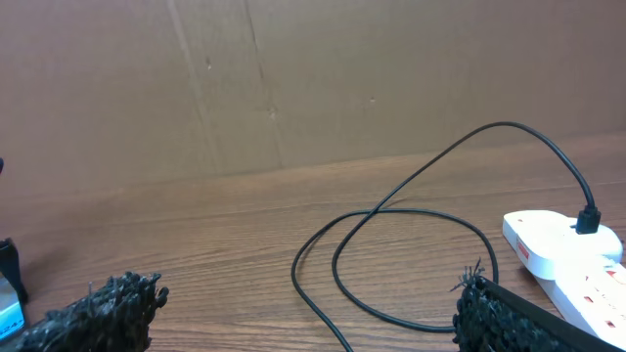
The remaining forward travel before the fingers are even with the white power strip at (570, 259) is 0.136 m.
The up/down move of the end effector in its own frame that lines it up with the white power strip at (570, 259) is 0.100 m down.
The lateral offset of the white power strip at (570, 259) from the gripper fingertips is 0.213 m to the right.
